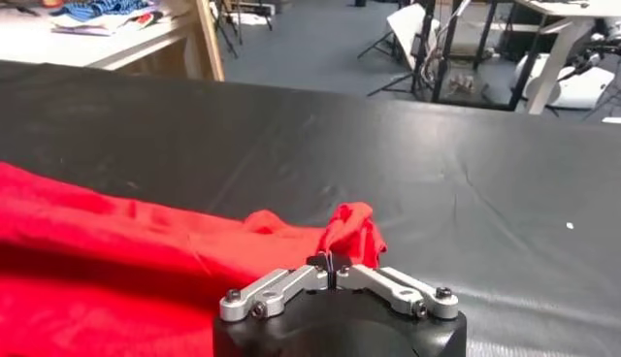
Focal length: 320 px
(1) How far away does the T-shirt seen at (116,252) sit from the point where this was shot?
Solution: 9.4 inches
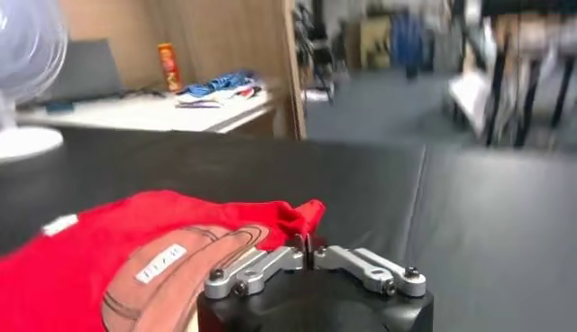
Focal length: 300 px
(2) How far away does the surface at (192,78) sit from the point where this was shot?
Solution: 58.5 inches
